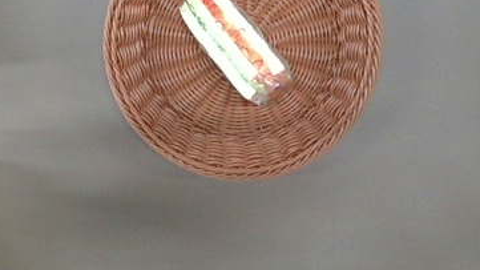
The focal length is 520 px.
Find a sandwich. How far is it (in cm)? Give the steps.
Location: (234, 43)
Edges: (211, 59), (252, 24)
Size in the image = √((252 - 211)² + (59 - 24)²) = 54 px
Real size ≈ 5.2 cm
Depth = focal length × real size / size in the image = 520 × 5.2 / 54 = 50.1 cm
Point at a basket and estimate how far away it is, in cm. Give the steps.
Location: (153, 97)
Edges: (104, 39), (382, 39)
Size in the image = 382 - 104 = 278 px
Real size ≈ 29.2 cm
Depth = focal length × real size / size in the image = 520 × 29.2 / 278 = 54.6 cm
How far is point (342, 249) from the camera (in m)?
0.659
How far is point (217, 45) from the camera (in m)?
0.516
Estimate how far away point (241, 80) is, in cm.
49.0
